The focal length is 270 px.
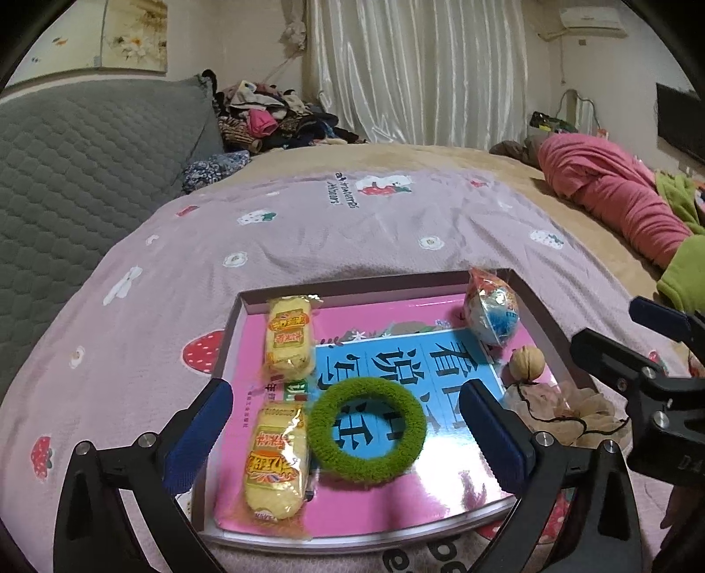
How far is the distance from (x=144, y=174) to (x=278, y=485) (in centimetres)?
95.6

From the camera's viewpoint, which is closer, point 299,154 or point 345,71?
point 299,154

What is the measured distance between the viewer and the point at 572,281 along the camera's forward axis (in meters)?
0.288

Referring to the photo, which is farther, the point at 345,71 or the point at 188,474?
the point at 345,71

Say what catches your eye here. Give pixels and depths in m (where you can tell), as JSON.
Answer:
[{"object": "green fuzzy ring", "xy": [365, 430]}, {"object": "lilac strawberry-print blanket", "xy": [352, 229], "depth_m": 0.399}]

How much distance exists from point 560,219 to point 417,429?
62.3 cm

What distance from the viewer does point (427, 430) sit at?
0.582 feet

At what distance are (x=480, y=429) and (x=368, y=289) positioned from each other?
0.203 m

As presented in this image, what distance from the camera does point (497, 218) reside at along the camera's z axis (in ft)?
1.404

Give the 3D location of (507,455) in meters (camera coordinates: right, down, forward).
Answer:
(0.050, 0.048, 0.064)

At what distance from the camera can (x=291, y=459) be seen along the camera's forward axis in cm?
14.2

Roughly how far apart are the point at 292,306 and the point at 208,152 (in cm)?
125.2

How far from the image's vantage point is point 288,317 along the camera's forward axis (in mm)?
237

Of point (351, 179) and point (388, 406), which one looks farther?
point (351, 179)

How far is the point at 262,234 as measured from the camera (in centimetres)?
40.6

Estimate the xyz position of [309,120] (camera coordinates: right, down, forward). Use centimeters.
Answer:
(-24.4, -113.5, 142.4)

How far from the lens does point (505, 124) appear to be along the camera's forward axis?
6.675 ft

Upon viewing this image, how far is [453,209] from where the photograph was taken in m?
0.450
